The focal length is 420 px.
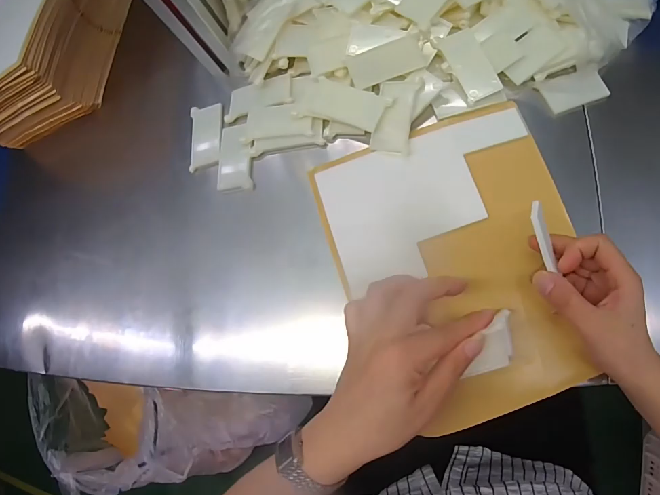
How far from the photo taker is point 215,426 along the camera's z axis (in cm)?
74.4

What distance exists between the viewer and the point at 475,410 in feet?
1.098

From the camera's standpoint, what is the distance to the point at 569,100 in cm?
35.7

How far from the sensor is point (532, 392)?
31.9 centimetres

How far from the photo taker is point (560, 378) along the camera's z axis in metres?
0.312

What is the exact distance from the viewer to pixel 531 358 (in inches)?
12.72

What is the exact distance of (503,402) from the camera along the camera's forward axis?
32.6cm

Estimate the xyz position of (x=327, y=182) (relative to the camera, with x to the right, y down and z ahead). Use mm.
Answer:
(-3, -62, 395)

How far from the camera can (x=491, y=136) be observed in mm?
365

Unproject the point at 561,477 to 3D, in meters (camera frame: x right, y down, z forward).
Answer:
(0.256, 0.263, 0.371)

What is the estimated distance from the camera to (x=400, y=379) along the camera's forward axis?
10.45 inches

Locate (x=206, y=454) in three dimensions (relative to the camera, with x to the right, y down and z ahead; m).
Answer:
(-0.321, 0.484, 0.899)
